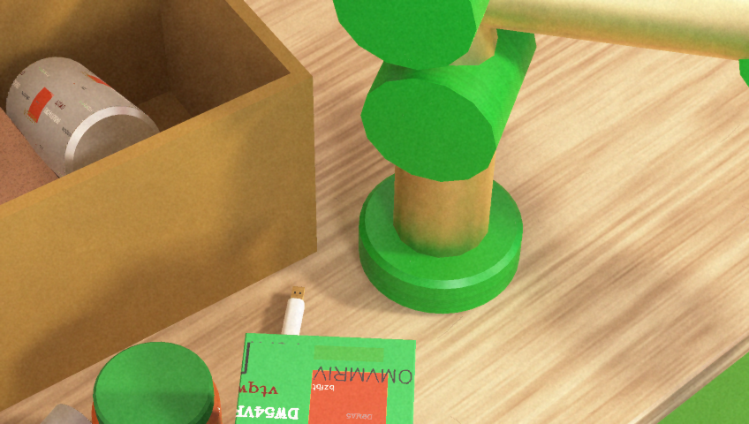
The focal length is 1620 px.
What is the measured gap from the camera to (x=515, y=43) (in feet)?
3.22

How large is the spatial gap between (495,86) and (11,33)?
345 millimetres

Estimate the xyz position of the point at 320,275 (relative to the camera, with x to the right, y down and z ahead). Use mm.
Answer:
(-37, 43, 1107)

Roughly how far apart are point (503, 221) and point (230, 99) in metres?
0.20

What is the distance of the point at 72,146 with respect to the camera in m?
1.00

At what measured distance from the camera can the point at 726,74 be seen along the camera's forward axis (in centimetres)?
123.9

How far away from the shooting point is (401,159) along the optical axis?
99.1cm

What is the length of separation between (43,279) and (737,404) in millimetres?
1143

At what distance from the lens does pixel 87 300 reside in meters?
1.01

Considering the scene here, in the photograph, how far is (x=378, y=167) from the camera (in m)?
1.17

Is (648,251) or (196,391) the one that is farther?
(648,251)

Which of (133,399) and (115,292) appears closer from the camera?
(133,399)

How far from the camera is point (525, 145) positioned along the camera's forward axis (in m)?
1.19

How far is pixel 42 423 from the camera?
99.3 centimetres

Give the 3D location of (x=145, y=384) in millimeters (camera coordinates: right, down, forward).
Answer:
(-132, 100, 932)

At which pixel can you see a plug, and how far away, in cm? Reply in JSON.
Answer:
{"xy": [294, 312], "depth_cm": 107.0}

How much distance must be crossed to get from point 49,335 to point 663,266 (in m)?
0.42

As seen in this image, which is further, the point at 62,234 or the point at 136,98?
the point at 136,98
